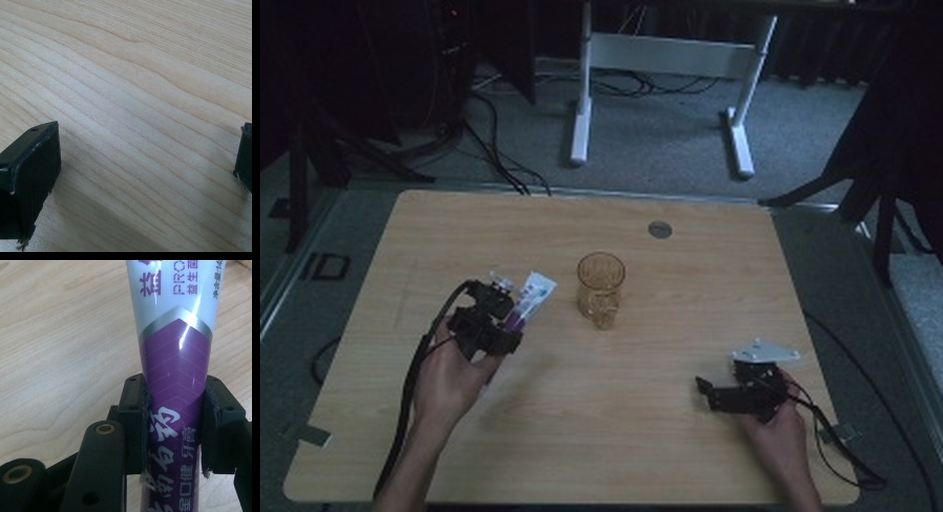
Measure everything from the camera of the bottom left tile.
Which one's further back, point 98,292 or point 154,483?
point 98,292
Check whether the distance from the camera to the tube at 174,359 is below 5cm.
no
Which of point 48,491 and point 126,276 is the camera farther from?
point 126,276
